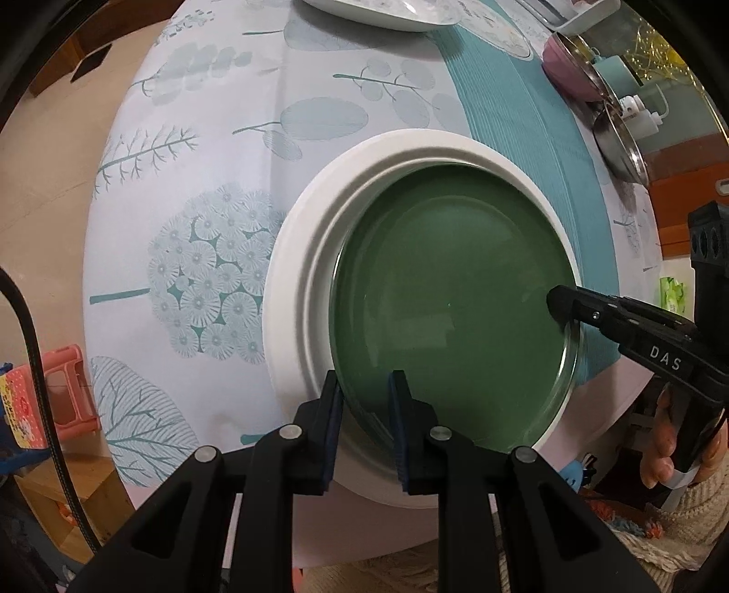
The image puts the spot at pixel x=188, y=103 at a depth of 10.5 centimeters.
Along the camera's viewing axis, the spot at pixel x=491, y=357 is 14.2 centimeters out.
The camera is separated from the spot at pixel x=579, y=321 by 15.7 centimeters.
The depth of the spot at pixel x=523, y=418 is 14.0 centimeters.
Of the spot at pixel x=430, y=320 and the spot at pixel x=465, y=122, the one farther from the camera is the spot at pixel x=465, y=122.
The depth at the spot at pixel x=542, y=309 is 15.7 centimeters.
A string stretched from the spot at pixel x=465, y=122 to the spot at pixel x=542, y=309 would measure 13.8 centimeters.
